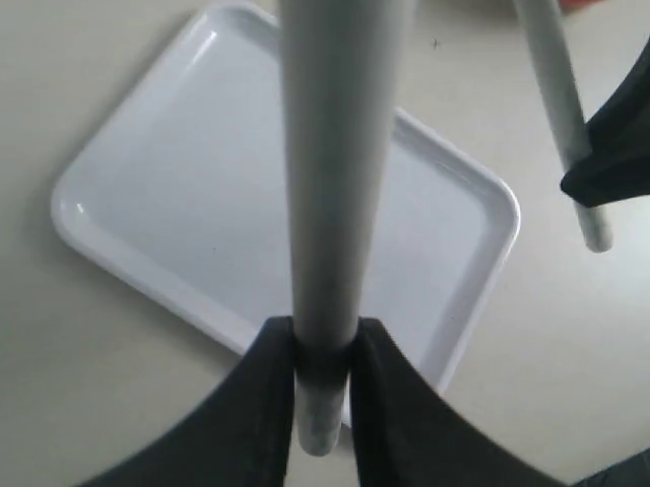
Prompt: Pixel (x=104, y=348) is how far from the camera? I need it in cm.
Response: About 28.5cm

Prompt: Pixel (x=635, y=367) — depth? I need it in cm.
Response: About 36.1cm

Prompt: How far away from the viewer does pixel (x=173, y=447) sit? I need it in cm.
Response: About 6.6cm

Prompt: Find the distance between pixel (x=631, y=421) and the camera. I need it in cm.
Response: About 35.2cm

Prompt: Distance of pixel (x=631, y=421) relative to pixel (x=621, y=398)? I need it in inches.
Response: About 0.7in

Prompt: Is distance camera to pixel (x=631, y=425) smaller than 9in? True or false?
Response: False

